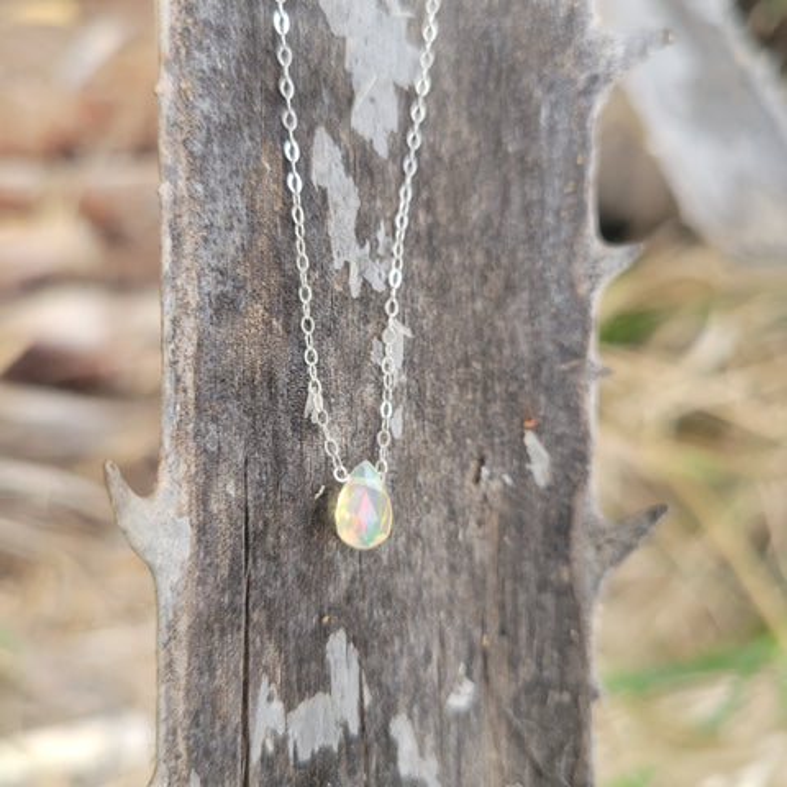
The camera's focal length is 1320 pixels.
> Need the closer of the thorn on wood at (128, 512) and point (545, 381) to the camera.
The thorn on wood at (128, 512).
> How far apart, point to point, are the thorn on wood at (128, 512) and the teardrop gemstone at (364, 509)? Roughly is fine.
About 0.03 meters.
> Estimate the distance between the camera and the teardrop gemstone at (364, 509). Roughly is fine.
About 0.14 meters.
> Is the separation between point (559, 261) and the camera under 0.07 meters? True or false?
False.
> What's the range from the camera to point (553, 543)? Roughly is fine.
About 0.16 meters.
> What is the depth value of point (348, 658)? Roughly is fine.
About 0.15 meters.
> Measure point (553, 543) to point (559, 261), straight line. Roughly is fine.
About 0.03 meters.
